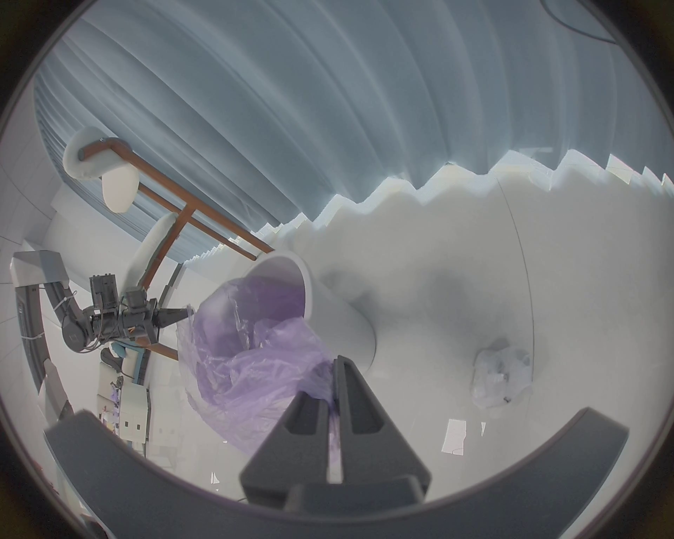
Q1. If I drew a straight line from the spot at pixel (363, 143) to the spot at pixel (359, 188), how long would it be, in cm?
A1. That's roughly 13.8 cm.

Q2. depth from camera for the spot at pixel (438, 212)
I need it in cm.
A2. The camera is 41.1 cm from the spot at pixel (438, 212).

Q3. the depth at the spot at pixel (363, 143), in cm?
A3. Depth: 43.6 cm.

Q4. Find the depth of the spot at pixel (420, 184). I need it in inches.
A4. Estimated at 17.5 in.

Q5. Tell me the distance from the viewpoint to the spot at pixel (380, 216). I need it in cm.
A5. I'd estimate 52.1 cm.

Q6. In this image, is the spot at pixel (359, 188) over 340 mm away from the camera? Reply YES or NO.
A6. YES

